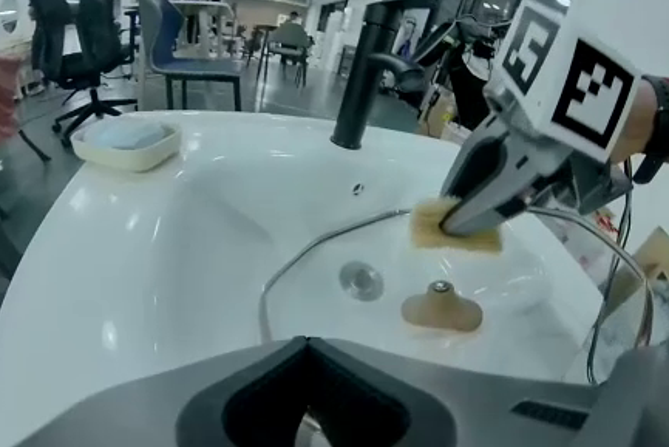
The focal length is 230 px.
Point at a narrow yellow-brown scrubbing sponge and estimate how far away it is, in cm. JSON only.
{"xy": [427, 217], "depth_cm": 19.9}
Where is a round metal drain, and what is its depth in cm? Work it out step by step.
Location: (357, 277)
Opposite edges: (340, 270), (383, 292)
Apparent size = sqrt((383 - 340)**2 + (292 - 270)**2) = 48 px
Physical size ~ 6.1 cm
Distance = focal length * physical size / apparent size = 230 * 6.1 / 48 = 29.2 cm
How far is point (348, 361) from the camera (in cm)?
8.0
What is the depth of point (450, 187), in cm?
20.2
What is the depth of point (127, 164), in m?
0.174
